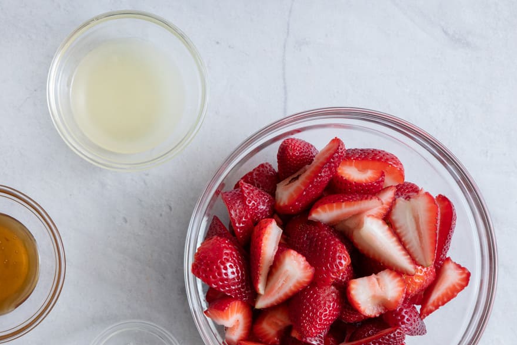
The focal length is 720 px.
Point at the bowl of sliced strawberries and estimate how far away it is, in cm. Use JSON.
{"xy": [342, 265], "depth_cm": 36.3}
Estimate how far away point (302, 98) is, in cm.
43.9
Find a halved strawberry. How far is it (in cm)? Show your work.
Position in the image: (309, 180)
Endpoints: (278, 212), (343, 144)
Apparent span = sqrt((343 - 278)^2 + (212 - 144)^2) = 94 px
Actual span ≈ 4.8 cm
Distance from the camera = focal length * actual span / apparent span = 720 * 4.8 / 94 = 36.8 cm
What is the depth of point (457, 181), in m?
0.407
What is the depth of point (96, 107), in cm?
43.1
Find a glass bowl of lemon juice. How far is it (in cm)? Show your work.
Position in the image: (126, 90)
Endpoints: (47, 84), (205, 95)
Apparent span = sqrt((205 - 47)^2 + (95 - 84)^2) = 158 px
Actual span ≈ 9.5 cm
Distance from the camera = focal length * actual span / apparent span = 720 * 9.5 / 158 = 43.3 cm
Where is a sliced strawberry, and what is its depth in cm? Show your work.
Position in the image: (378, 242)
Endpoints: (346, 220), (415, 270)
Apparent span = sqrt((415 - 346)^2 + (270 - 220)^2) = 85 px
Actual span ≈ 4.4 cm
Distance from the camera = focal length * actual span / apparent span = 720 * 4.4 / 85 = 37.3 cm
